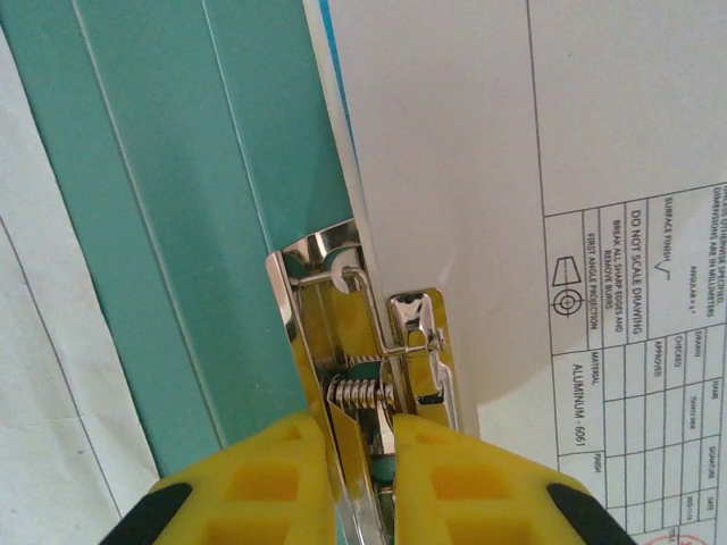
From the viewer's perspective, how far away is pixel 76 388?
0.09 meters

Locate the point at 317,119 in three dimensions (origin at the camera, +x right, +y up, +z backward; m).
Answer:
(-0.008, 0.025, -0.073)

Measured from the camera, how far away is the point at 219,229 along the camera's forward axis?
3.13 inches

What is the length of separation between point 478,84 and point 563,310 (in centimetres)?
4.1

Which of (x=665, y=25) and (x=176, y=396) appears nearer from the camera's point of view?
(x=665, y=25)

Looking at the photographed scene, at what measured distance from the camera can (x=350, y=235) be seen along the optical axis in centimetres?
7.6

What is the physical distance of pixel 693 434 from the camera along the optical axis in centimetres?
9.3

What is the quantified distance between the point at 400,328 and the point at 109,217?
5.5 cm

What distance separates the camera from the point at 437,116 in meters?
0.07

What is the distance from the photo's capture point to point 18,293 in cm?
8.8

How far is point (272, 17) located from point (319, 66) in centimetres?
1.1

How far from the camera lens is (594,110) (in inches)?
2.71

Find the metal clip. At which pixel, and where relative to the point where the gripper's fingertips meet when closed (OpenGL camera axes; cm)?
(353,295), offset (-0.3, 3.0, 1.5)

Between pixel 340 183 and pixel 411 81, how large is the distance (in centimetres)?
2.0

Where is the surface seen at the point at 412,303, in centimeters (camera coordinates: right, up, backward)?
(0.8, -0.6, -7.8)

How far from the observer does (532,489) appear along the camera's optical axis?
6.2cm
